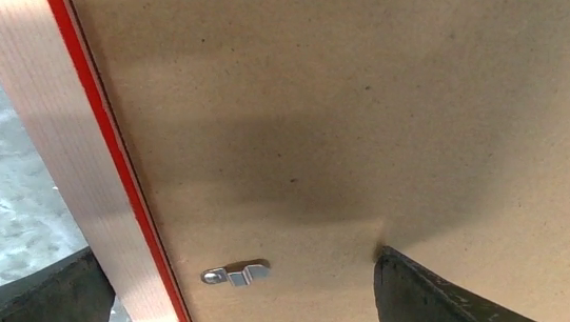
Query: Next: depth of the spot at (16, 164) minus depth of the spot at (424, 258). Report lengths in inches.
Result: -1.2 in
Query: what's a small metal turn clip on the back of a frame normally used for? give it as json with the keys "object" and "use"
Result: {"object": "metal turn clip", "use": "holding the backing board in place in a frame"}
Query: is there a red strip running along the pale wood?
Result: yes, a red strip runs along the edge of the pale wood.
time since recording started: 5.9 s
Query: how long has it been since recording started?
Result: 5.9 s
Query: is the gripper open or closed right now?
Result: it's open
